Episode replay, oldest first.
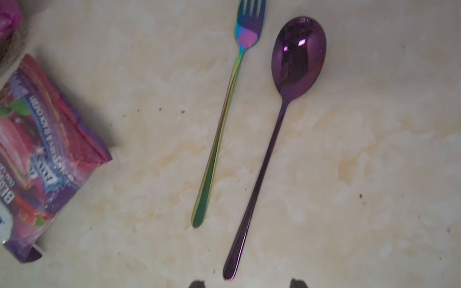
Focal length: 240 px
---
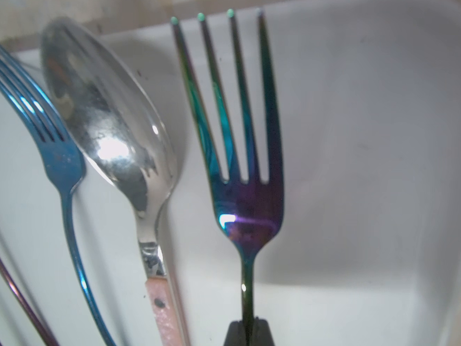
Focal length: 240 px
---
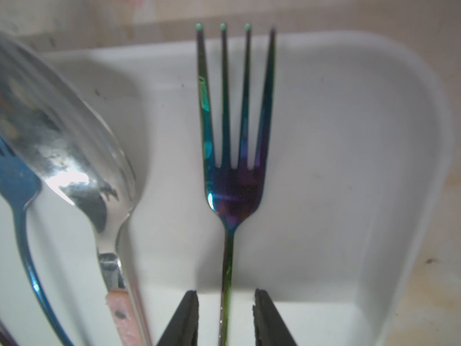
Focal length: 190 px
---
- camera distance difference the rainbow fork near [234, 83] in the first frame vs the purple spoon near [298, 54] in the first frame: 36 millimeters
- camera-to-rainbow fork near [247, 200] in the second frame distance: 82 millimeters
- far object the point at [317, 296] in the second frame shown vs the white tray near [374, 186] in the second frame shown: the point at [317, 296] in the second frame shown
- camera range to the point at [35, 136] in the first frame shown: 221 millimeters
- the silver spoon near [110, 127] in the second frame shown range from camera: 87 millimeters
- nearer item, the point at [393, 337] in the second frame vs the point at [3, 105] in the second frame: the point at [393, 337] in the second frame
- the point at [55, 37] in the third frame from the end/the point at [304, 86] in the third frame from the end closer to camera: the point at [304, 86] in the third frame from the end
